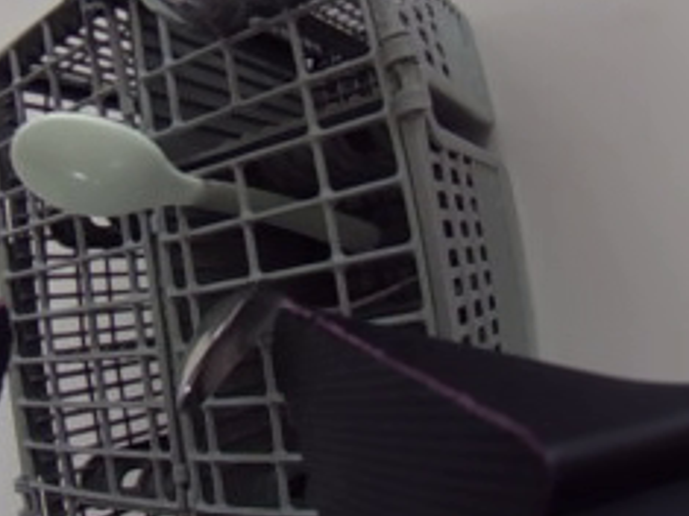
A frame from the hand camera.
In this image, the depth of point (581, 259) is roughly 24 centimeters.
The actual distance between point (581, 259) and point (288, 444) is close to 14 centimeters.
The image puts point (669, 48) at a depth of 22 centimeters.
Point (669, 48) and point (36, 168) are 22 centimeters apart.
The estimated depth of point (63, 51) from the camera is 18 centimeters.
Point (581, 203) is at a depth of 24 centimeters.
